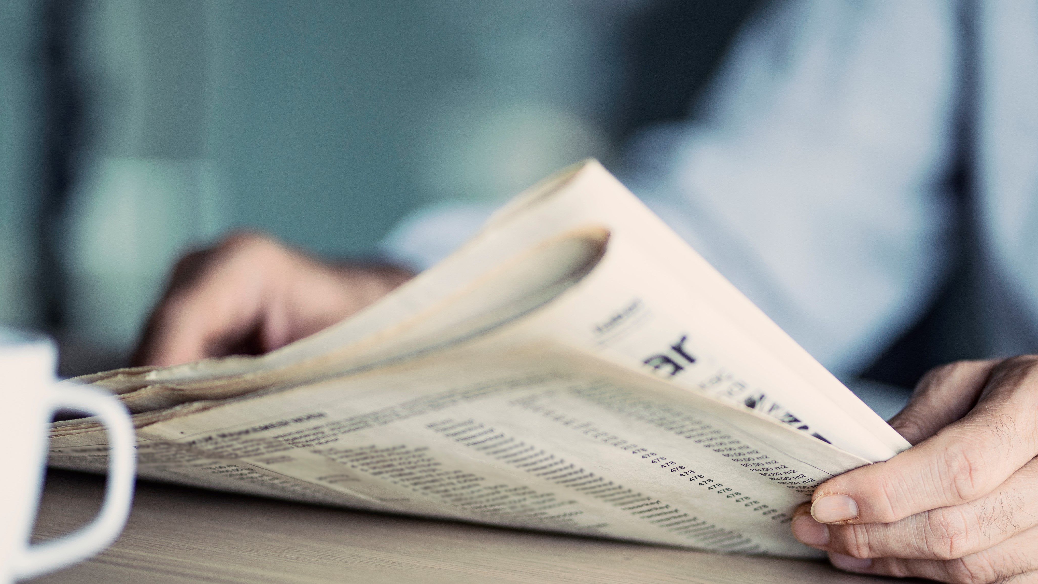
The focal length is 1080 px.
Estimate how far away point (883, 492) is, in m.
0.475
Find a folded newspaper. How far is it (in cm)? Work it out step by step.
Pixel: (526, 393)
Endpoints: (56, 424), (899, 436)
Size in pixels = √((899 − 56)² + (436 − 424)²) = 843 px
Physical size ≈ 35.0 cm
Distance = focal length × physical size ÷ size in pixels = 1080 × 35.0 ÷ 843 = 44.8 cm
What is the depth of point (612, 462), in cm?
48.8
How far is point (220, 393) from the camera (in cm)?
45.8
